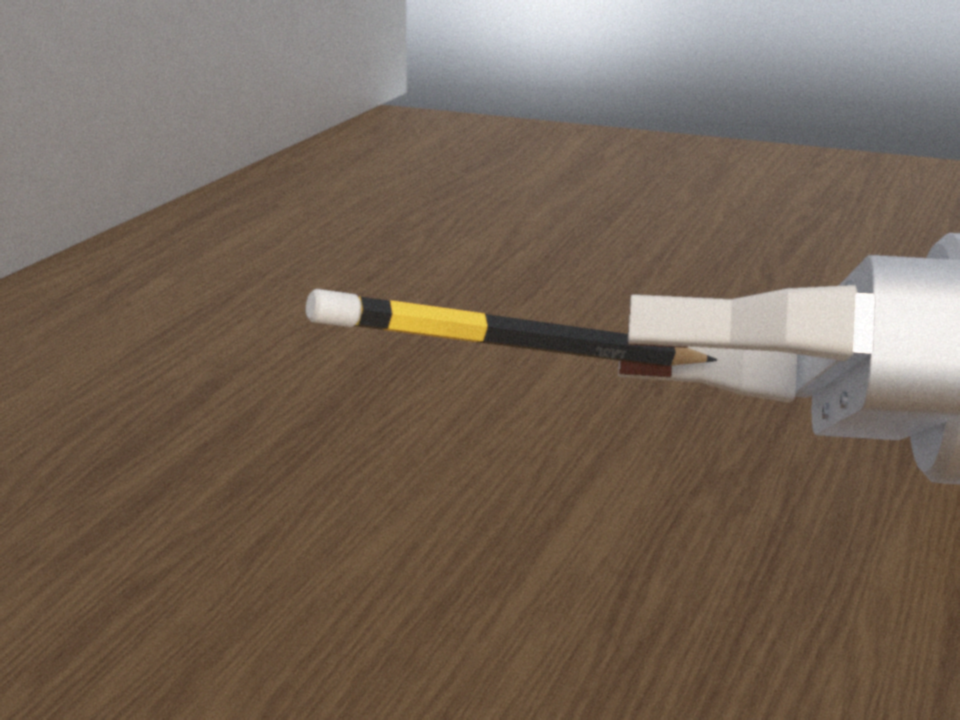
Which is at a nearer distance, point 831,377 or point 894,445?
point 831,377

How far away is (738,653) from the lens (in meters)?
2.312

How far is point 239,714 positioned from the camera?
7.082 ft

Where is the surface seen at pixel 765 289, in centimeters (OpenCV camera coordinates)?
(59.0, -14.6, 369.4)

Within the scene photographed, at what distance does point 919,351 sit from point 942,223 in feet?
12.598

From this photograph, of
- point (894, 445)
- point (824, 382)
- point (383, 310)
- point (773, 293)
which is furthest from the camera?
point (894, 445)

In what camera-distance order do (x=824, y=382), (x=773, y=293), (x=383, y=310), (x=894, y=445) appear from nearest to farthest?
1. (x=773, y=293)
2. (x=383, y=310)
3. (x=824, y=382)
4. (x=894, y=445)

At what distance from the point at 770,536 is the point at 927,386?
220.4 cm

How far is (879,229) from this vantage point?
4.111m

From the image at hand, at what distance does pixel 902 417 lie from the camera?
483mm

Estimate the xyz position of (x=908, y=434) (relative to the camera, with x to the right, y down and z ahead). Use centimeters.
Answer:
(12.8, 2.2, 53.2)

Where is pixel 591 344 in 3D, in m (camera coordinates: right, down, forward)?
(0.033, -0.005, 0.528)

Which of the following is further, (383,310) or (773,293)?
(383,310)

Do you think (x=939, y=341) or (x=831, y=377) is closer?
(x=939, y=341)

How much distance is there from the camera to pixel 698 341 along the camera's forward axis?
0.472m

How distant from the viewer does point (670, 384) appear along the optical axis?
3189 millimetres

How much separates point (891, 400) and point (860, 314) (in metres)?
0.025

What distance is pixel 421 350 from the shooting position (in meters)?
3.331

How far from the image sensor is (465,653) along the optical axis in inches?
90.60

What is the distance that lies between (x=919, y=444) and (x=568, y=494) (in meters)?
2.238

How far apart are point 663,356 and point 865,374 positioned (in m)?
0.085

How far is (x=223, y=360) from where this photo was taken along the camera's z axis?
3267 millimetres

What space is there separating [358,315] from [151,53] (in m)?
3.716
